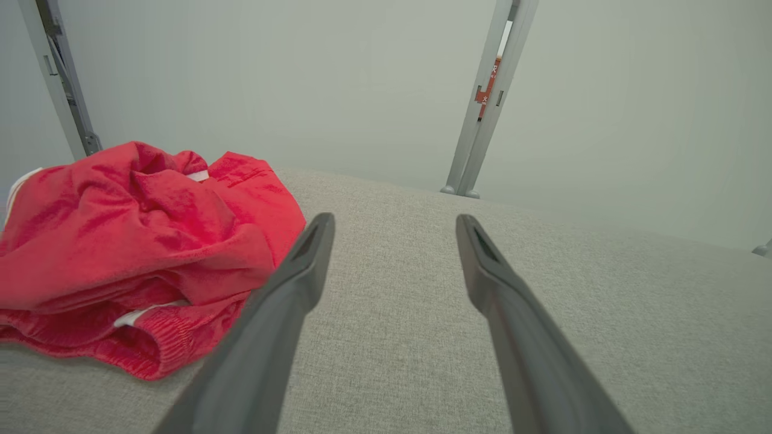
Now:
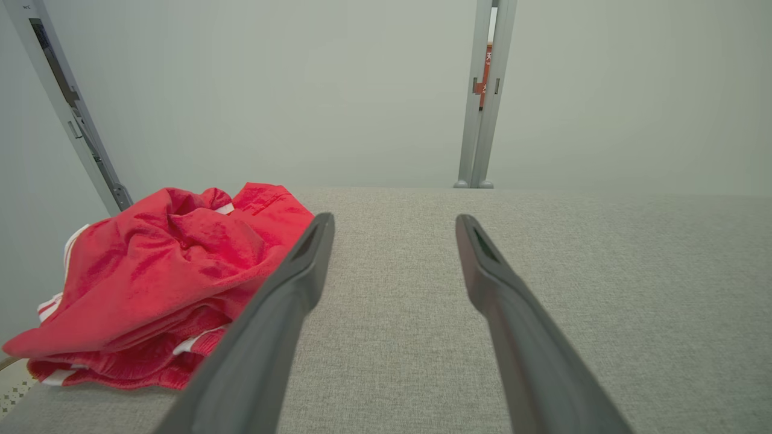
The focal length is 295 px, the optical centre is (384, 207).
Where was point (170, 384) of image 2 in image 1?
[106, 357]
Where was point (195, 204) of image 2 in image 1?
[165, 164]
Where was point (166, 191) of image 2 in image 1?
[134, 146]
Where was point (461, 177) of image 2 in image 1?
[449, 183]
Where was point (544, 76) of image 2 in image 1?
[547, 97]
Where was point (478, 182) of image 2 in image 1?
[465, 190]
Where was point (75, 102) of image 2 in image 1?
[56, 37]
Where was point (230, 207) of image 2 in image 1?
[205, 175]
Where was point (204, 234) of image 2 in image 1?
[169, 198]
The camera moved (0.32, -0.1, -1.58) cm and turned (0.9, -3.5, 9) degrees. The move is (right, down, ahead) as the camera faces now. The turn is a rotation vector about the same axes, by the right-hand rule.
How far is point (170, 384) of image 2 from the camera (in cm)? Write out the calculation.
Match in image 1: (106, 357)
Lens distortion: too large to triangulate
Depth ≈ 20.0 cm
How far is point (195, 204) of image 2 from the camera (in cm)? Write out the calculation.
Match in image 1: (165, 164)
Lens distortion: small
Corrected for the turn = (165, 164) rotated by (-0.9, 3.5, -9) degrees = (189, 202)
Parallax in x = 189 − 195 = -6 px, too small to triangulate
Depth ≈ 26.9 cm
